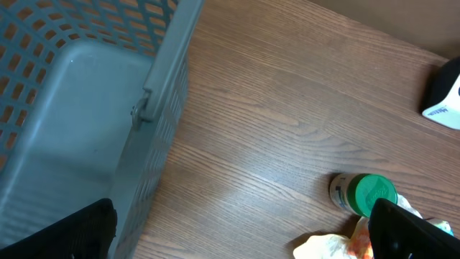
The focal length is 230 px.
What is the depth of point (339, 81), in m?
0.46
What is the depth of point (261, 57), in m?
0.46
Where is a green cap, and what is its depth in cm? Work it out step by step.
Position in the image: (371, 187)
Opposite edges: (349, 203), (391, 182)
Size in the image = sqrt((391 - 349)**2 + (203 - 182)**2) = 47 px
True size ~ 7.0 cm
Distance from the camera = focal length * true size / size in the image = 230 * 7.0 / 47 = 34.3 cm
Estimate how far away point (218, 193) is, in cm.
41.3
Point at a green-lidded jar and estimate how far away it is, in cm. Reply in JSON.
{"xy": [356, 189], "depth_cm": 34.2}
